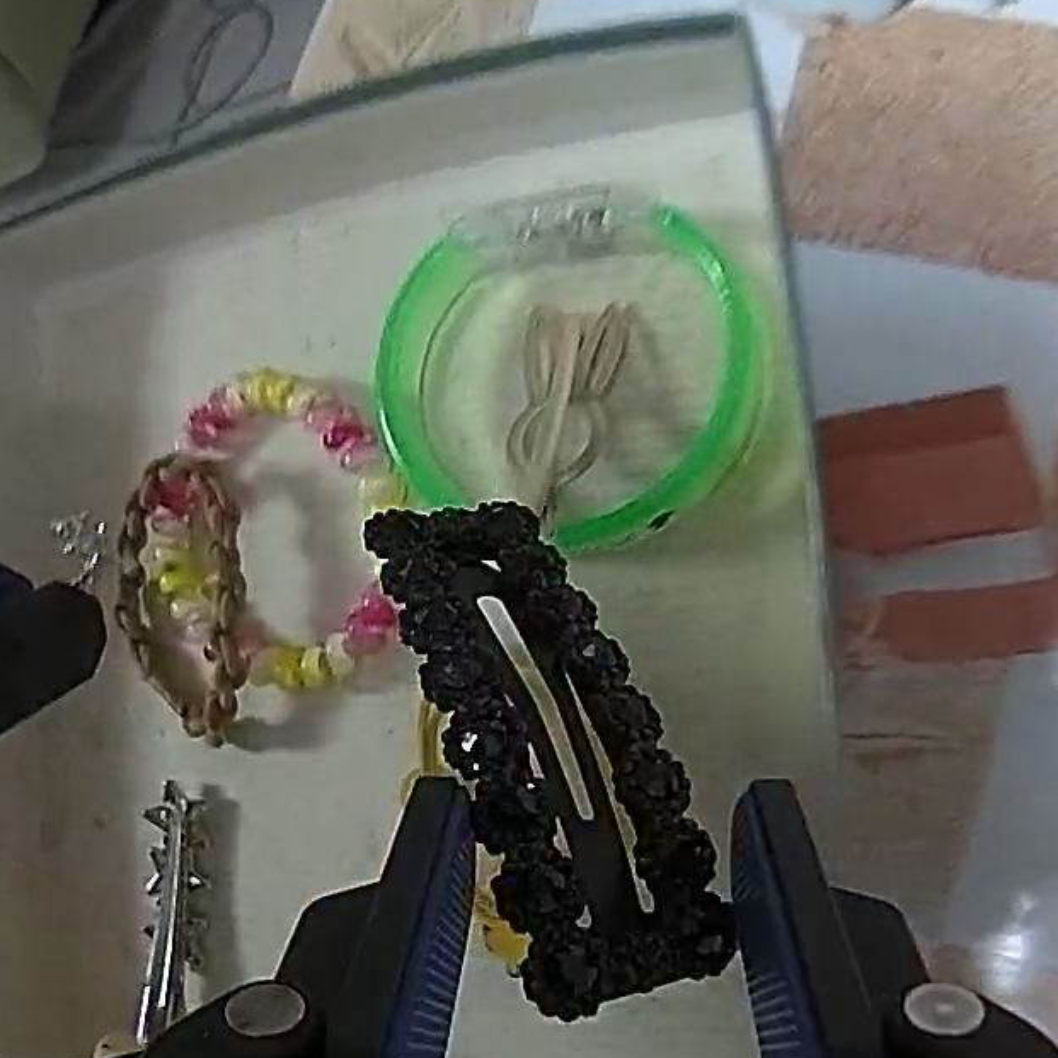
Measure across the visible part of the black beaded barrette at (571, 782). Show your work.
True size ≈ 6.7 cm
Edges: (475, 510), (645, 990)
Size in the image = sqrt((645 - 475)^2 + (990 - 510)^2) = 509 px
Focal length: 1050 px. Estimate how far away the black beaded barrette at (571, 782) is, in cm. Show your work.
Depth = focal length * true size / size in the image = 1050 * 6.7 / 509 = 13.8 cm
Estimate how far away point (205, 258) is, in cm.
25.0
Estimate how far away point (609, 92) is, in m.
0.204
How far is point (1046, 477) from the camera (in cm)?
18.9
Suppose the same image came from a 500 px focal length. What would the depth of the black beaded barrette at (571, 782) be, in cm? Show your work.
Depth = focal length * true size / size in the image = 500 * 6.7 / 509 = 6.6 cm
